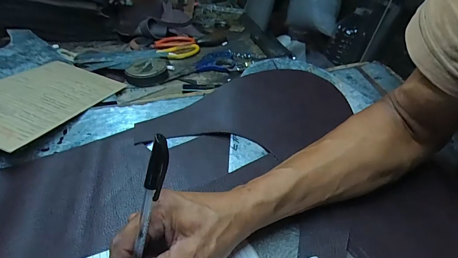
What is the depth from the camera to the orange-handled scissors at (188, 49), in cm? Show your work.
Edges: (155, 41), (223, 41)
Actual size across the view ≈ 15.7 cm
Size in the image = 223 − 155 = 68 px
Focal length ≈ 300 px
Distance from the camera = focal length × actual size ÷ size in the image = 300 × 15.7 ÷ 68 = 69.3 cm
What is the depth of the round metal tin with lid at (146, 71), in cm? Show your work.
Edges: (125, 76), (167, 69)
Actual size across the view ≈ 8.2 cm
Size in the image = √((167 − 125)² + (76 − 69)²) = 43 px
Distance from the camera = focal length × actual size ÷ size in the image = 300 × 8.2 ÷ 43 = 57.2 cm
